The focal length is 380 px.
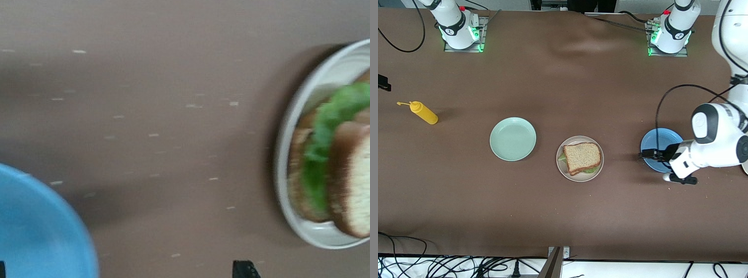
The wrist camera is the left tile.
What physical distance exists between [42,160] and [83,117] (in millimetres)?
40

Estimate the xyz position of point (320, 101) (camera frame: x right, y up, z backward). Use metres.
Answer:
(0.114, 0.032, -0.339)

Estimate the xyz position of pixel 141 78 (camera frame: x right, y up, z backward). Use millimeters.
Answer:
(-32, 43, -271)

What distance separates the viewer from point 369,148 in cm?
29.0

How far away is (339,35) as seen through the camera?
0.352 metres

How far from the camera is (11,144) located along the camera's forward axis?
23.8 cm

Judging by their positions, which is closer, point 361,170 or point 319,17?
point 361,170

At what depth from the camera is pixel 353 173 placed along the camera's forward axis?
0.955 feet

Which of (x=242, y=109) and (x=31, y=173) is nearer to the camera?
(x=31, y=173)

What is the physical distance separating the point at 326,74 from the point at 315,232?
0.490ft

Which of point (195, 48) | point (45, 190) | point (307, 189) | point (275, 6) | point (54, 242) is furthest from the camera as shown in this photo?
point (307, 189)

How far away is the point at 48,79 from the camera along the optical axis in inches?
9.45

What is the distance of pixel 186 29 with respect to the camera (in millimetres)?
279

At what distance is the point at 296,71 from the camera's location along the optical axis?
339 mm

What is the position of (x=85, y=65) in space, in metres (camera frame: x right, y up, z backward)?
(-0.067, 0.049, -0.249)

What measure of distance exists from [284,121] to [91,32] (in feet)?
0.570

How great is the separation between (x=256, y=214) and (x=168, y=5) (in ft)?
0.660

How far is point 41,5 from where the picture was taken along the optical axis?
0.743 ft

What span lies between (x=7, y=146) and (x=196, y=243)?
0.178 m

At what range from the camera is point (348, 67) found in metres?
0.351

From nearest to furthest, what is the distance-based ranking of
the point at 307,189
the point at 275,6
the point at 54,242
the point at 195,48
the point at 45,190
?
the point at 45,190 < the point at 54,242 < the point at 195,48 < the point at 275,6 < the point at 307,189

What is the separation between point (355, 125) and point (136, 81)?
16.4cm
